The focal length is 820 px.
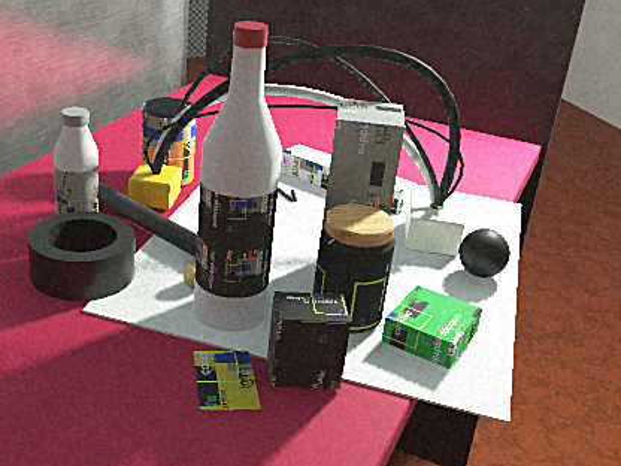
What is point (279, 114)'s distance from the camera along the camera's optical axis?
1.42 m

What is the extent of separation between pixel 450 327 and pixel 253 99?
11.71 inches

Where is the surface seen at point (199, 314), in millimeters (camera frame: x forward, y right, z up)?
(831, -114, -83)

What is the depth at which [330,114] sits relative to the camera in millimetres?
1449

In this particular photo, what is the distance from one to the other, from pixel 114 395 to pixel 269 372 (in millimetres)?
146

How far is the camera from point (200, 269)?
808 mm

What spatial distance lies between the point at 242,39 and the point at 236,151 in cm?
9.9

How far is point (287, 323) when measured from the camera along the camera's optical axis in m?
0.72

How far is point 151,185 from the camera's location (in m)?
1.03

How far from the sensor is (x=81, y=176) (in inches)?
35.66

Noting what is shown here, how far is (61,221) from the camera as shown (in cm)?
88.7

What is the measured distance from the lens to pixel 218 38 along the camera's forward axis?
155.2 cm

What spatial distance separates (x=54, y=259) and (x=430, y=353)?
38.7 centimetres

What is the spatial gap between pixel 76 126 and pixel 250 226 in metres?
0.26

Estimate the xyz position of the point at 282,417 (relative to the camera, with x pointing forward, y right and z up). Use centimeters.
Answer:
(72.4, -2.5, -16.2)

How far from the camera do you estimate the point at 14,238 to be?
3.093 ft

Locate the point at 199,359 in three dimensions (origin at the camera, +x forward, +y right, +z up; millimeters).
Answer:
(776, -106, -120)
